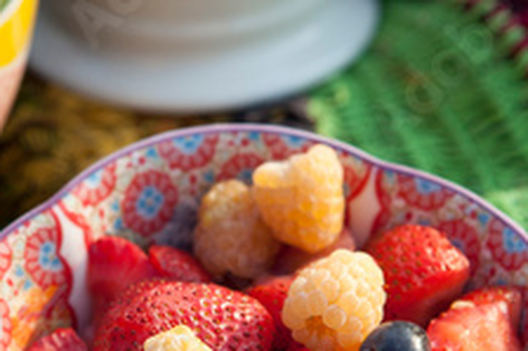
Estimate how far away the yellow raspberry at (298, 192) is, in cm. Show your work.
Edge pixels: (314, 144), (314, 253)
Actual span ≈ 2.4 cm
Span in the image = 253 - 144 = 109 px
Focal length ≈ 1940 px
Depth = focal length * actual span / span in the image = 1940 * 2.4 / 109 = 42.7 cm
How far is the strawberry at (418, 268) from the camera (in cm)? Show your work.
Edge pixels: (376, 262), (470, 262)
Actual span ≈ 2.0 cm
Span in the image = 470 - 376 = 94 px
Depth = focal length * actual span / span in the image = 1940 * 2.0 / 94 = 41.3 cm
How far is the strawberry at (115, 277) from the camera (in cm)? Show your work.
Edge pixels: (92, 323), (157, 272)
Actual span ≈ 1.8 cm
Span in the image = sqrt((157 - 92)^2 + (323 - 272)^2) = 83 px
Depth = focal length * actual span / span in the image = 1940 * 1.8 / 83 = 42.1 cm
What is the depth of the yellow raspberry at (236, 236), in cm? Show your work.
Edge pixels: (236, 179), (236, 280)
Actual span ≈ 2.3 cm
Span in the image = 280 - 179 = 101 px
Depth = focal length * actual span / span in the image = 1940 * 2.3 / 101 = 44.2 cm
